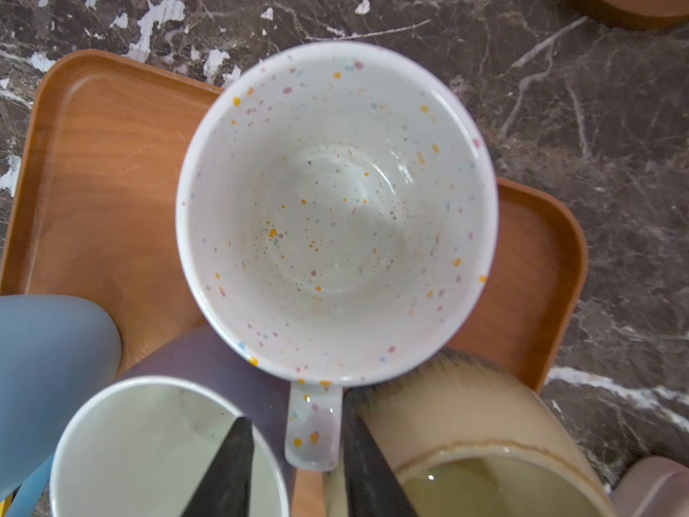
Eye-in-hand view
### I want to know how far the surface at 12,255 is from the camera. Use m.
About 0.170 metres.

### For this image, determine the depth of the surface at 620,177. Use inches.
About 7.6 inches.

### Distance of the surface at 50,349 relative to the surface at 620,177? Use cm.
About 29.2 centimetres.

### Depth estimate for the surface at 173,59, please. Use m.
About 0.174 metres.

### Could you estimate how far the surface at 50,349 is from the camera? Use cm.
About 13.2 centimetres.

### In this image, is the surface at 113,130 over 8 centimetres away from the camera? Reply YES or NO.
YES.

